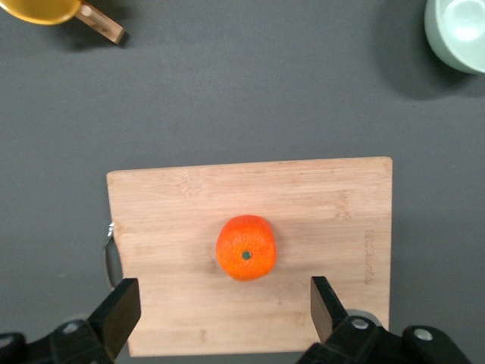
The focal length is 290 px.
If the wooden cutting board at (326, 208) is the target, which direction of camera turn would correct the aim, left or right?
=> right
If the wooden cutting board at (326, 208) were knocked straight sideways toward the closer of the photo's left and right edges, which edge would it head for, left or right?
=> right
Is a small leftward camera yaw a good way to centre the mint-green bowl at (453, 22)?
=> no
